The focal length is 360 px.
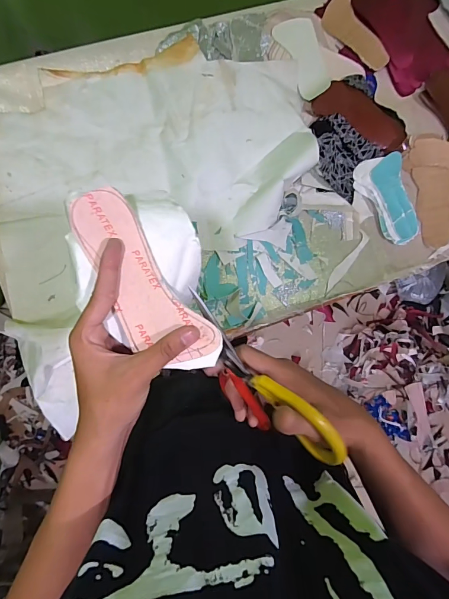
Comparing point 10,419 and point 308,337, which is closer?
point 10,419

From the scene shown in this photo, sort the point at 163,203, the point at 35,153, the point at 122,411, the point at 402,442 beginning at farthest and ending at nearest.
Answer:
the point at 402,442 > the point at 35,153 > the point at 163,203 > the point at 122,411

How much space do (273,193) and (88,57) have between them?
16.81 inches

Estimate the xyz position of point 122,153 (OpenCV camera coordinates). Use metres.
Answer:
(-0.190, -0.272, 0.665)

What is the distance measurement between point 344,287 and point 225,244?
0.253 meters

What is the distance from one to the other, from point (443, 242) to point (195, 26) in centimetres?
64.5

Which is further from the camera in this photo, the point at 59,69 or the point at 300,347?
the point at 300,347

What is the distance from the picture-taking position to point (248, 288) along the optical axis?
0.692 metres

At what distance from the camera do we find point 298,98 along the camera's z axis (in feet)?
2.305

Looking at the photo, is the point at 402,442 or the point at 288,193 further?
the point at 402,442

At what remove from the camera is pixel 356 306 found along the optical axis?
1533 millimetres

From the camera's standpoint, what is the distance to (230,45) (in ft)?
2.238

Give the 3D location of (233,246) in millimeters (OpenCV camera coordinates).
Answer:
(18, -101, 678)

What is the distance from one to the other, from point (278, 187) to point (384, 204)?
225mm

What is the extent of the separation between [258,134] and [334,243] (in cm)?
26.0

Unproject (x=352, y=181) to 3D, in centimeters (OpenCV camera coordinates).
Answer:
(25.9, -23.8, 71.6)

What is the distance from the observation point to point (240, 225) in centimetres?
67.3

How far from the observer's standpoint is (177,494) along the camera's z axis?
0.310 metres

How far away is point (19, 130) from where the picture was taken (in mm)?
632

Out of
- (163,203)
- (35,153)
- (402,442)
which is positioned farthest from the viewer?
(402,442)

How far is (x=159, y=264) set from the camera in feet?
1.014

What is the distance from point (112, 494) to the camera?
31.8 cm

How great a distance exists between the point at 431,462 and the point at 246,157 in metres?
1.576
